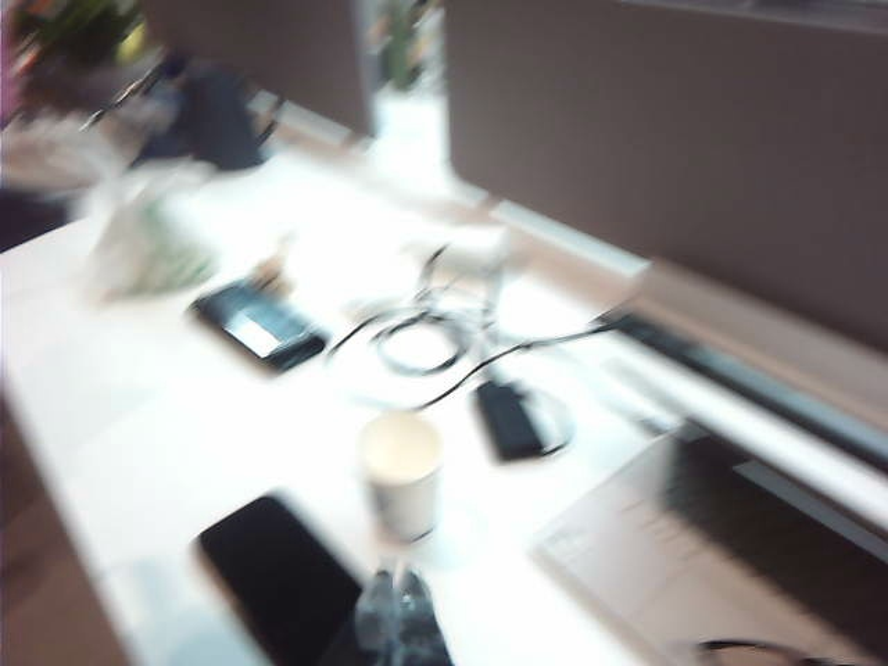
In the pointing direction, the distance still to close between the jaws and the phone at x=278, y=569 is 0.250 m.
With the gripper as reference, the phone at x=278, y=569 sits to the left.
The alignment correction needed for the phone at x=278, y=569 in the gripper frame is 0.128 m to the left and 0.324 m down.
